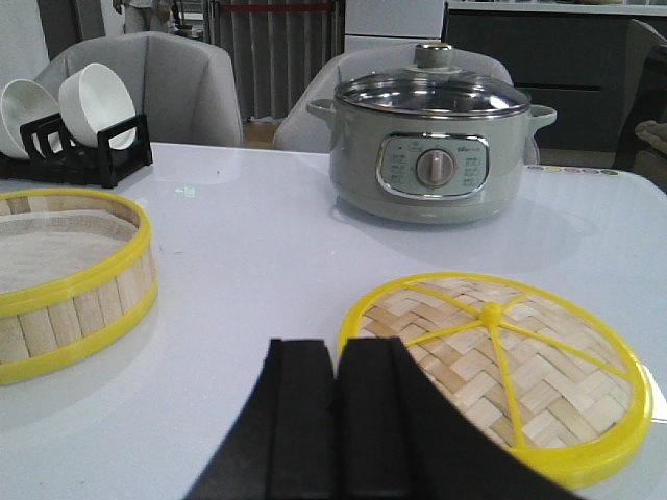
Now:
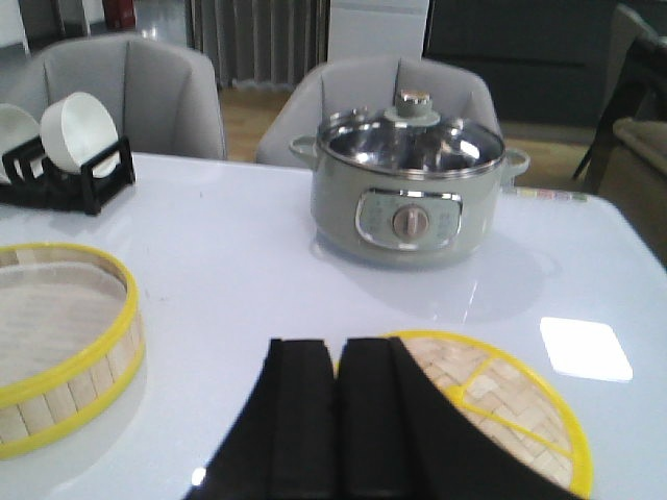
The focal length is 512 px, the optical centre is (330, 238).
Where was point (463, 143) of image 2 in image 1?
[487, 93]
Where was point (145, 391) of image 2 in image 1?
[157, 327]
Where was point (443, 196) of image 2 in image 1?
[468, 137]
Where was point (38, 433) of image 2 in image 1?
[39, 356]
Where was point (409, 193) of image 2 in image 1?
[432, 134]
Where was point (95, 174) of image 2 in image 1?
[112, 145]
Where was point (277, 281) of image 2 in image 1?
[296, 238]
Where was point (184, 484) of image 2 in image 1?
[197, 407]
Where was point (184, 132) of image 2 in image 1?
[202, 126]
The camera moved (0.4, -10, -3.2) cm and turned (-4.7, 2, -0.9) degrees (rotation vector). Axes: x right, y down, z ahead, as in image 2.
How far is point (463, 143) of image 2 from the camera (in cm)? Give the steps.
In image 1: (487, 93)
Lens distortion: small
Corrected for the turn = (487, 93) rotated by (4.7, -2, 0.9) degrees = (474, 51)
Parallax in y = 51 - 143 = -92 px
Pixels from centre = 51 - 238 = -187 px
Depth = (focal length × move down - pixels from centre × move ahead) / parallax = (512 × (-10) - (-187) × (-3.2)) / (-92) = (-5120 - 598.4) / (-92) = -5718.4 / (-92) = 62.2 cm
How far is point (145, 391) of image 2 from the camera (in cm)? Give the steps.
In image 1: (157, 327)
Lens distortion: small
Corrected for the turn = (157, 327) rotated by (4.7, -2, 0.9) degrees = (138, 282)
Parallax in y = 282 - 391 = -109 px
Pixels from centre = 282 - 238 = 44 px
Depth = (focal length × move down - pixels from centre × move ahead) / parallax = (512 × (-10) - 44 × (-3.2)) / (-109) = (-5120 - (-140.8)) / (-109) = -4979.2 / (-109) = 45.7 cm
